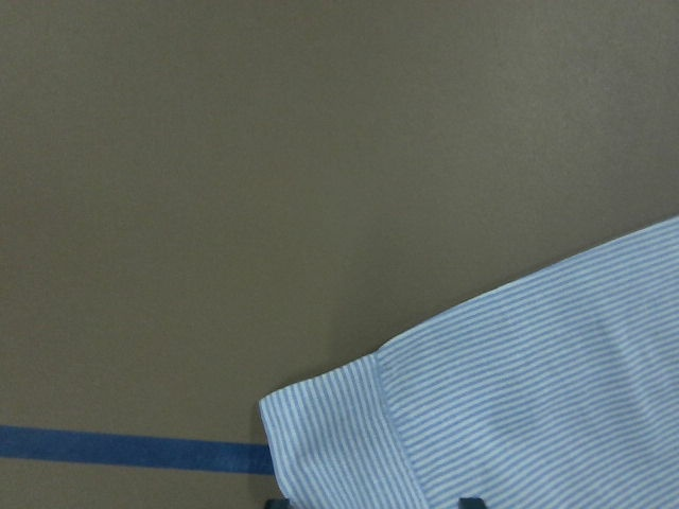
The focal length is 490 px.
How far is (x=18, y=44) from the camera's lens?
0.170 meters

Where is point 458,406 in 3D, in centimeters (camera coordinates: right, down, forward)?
(4.3, 5.4, 17.8)

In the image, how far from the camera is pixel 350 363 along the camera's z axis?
18.0 cm

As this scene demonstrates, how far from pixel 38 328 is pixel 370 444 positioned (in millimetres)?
119

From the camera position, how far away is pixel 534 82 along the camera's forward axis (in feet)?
0.650

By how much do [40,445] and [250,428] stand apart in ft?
0.225

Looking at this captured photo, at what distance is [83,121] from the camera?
172 mm

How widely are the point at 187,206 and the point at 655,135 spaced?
0.190 m

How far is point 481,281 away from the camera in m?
0.189

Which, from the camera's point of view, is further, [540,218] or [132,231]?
[540,218]

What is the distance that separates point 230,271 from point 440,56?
0.116 metres

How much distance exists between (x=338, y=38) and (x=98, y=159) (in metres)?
0.098

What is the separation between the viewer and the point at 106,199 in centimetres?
17.1

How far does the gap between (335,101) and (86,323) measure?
118mm

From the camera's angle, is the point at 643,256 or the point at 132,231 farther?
the point at 643,256

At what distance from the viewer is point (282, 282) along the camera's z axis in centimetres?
17.8

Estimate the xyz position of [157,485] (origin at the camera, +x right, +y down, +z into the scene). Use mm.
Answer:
(-62, 77, 167)

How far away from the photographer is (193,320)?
0.565ft

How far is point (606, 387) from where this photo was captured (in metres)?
0.189

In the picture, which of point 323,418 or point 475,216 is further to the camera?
point 475,216

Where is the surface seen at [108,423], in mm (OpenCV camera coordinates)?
(-78, 56, 166)
